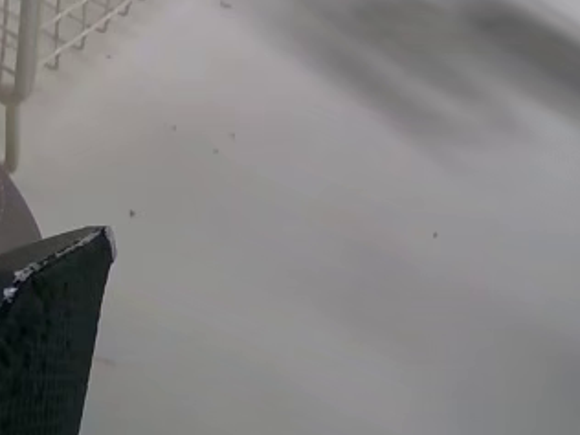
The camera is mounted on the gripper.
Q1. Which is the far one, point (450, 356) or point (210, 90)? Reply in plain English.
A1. The more distant is point (210, 90).

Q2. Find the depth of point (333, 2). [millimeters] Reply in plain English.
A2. Somewhere near 328 mm.

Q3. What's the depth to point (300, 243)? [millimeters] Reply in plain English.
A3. Somewhere near 230 mm.

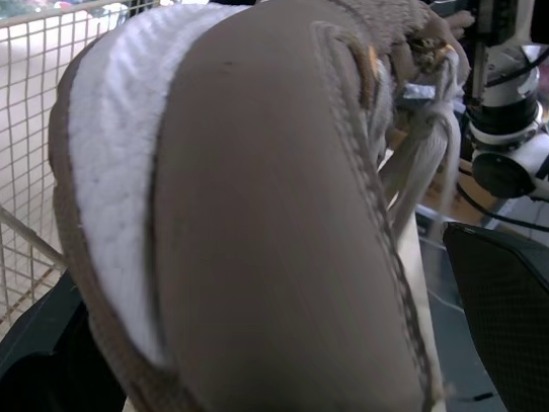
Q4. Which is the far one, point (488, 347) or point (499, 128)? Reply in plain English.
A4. The more distant is point (499, 128).

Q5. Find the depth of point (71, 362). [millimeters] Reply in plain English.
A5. Somewhere near 60 mm.

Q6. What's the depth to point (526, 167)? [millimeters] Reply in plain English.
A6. Somewhere near 390 mm.

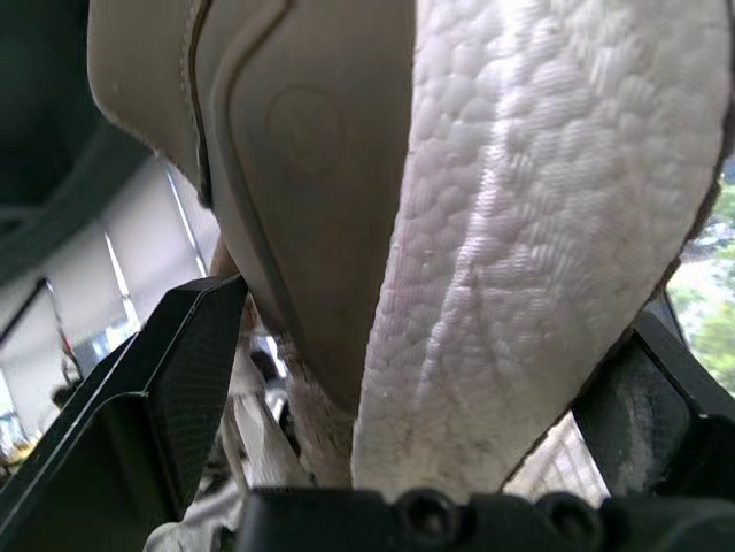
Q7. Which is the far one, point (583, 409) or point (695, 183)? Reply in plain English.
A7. The more distant is point (583, 409).

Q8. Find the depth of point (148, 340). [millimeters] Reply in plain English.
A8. Somewhere near 69 mm.

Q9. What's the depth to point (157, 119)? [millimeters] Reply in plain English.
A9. Somewhere near 89 mm.

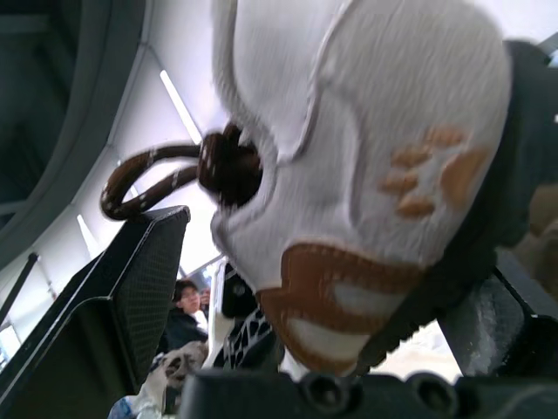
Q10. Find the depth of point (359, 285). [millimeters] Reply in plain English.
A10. Somewhere near 67 mm.

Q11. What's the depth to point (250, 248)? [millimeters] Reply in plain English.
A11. Somewhere near 73 mm.

